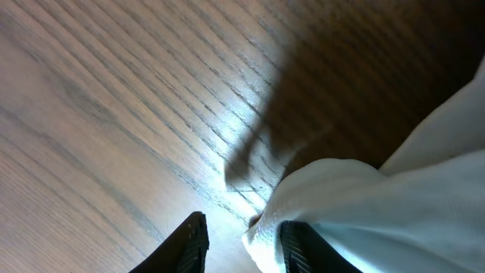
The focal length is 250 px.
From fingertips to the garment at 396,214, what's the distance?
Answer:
It measures 5.6 cm.
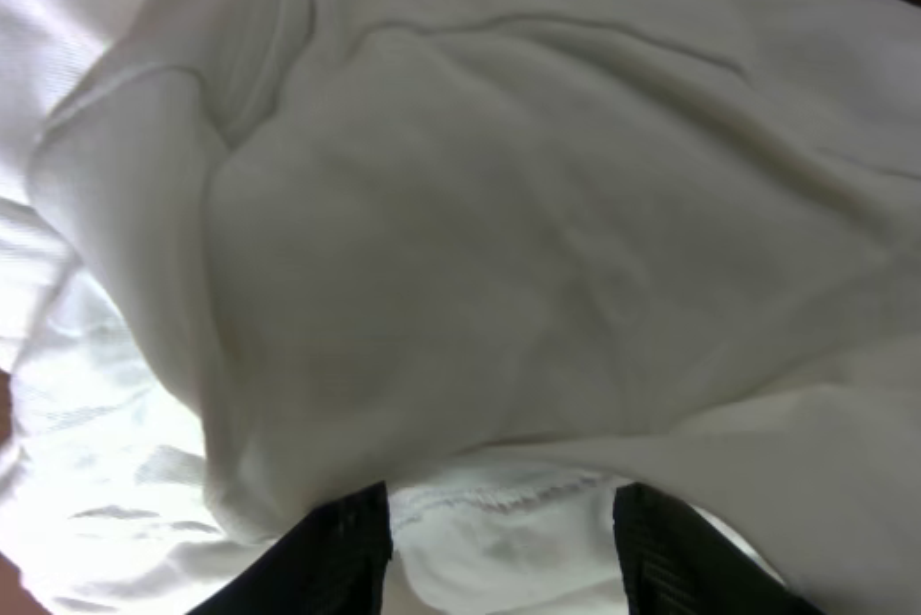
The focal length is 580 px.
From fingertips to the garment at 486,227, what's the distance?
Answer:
It measures 4.6 cm.
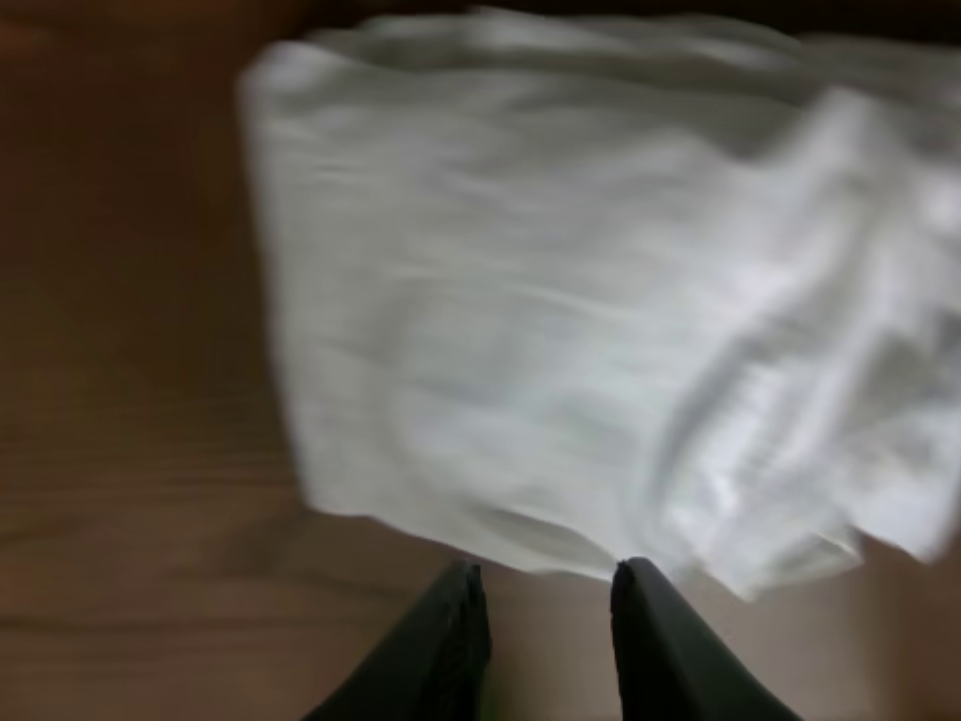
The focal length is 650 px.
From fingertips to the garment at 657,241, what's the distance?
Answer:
It measures 10.0 cm.
